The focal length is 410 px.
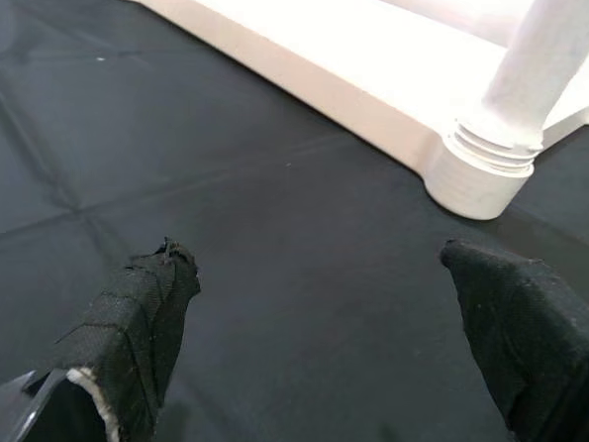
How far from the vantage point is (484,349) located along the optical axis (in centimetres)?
8.5

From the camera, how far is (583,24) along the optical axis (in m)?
0.18

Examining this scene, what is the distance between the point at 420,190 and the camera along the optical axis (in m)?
0.24

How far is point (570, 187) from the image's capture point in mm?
282

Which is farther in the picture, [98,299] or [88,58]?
[88,58]

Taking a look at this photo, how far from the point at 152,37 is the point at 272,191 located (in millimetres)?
239

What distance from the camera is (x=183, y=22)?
38.9cm

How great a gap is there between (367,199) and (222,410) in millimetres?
138

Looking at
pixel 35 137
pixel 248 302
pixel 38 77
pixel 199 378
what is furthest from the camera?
pixel 38 77

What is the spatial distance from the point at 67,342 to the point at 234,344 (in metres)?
0.08

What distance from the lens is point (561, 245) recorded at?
22.4cm

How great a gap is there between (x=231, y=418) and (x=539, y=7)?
219 mm

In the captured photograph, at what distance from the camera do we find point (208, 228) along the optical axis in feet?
0.60

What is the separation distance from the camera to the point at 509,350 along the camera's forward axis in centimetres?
7.6

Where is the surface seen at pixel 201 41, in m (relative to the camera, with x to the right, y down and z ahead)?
(-0.087, -0.168, 0.371)

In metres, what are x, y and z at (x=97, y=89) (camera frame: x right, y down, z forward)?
(-0.131, -0.087, 0.264)

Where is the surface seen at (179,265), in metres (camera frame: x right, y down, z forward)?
(-0.025, 0.010, 0.089)

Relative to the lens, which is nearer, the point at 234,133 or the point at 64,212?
the point at 64,212

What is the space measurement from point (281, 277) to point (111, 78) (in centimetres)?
20.7

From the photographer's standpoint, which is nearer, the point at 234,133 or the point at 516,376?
the point at 516,376

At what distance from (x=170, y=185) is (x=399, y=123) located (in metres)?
0.15

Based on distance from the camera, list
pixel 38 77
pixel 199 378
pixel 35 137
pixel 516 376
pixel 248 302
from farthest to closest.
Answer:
pixel 38 77 > pixel 35 137 > pixel 248 302 > pixel 199 378 > pixel 516 376

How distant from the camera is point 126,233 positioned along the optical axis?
0.17 metres
